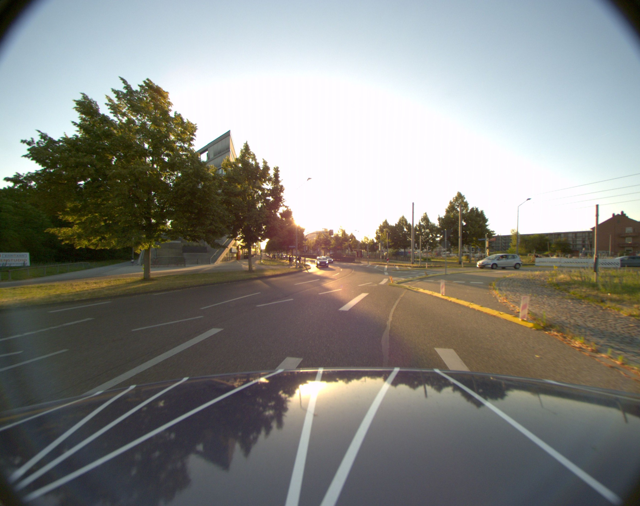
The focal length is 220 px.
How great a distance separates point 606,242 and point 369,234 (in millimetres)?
70006

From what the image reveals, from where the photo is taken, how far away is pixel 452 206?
160 feet

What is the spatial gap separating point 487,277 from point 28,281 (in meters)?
30.7

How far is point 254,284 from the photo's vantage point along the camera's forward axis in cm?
1364

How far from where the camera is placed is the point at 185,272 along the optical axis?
75.4ft

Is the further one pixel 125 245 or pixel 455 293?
pixel 125 245

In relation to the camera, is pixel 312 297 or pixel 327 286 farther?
pixel 327 286

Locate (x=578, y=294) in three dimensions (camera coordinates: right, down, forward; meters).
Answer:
(8.35, 1.26, 7.29)

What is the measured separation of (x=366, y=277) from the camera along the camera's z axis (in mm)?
16327

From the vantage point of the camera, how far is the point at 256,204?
20306mm

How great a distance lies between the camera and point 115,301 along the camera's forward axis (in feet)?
29.0

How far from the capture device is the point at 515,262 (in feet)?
72.0

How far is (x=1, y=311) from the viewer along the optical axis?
701 centimetres

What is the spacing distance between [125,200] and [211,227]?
442cm

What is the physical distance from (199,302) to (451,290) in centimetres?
1010

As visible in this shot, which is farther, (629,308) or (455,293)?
(455,293)

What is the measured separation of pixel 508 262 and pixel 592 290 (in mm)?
16875

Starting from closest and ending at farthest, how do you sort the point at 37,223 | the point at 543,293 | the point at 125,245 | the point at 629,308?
the point at 629,308
the point at 543,293
the point at 125,245
the point at 37,223

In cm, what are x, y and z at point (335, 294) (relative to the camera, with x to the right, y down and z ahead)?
(58, 160, 921)

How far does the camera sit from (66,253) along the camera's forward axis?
43.7 meters

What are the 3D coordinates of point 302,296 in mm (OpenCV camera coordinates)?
(-774, 1659, 9106)

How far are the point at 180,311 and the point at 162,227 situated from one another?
11576mm

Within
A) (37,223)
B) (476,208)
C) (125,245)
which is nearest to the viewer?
(125,245)
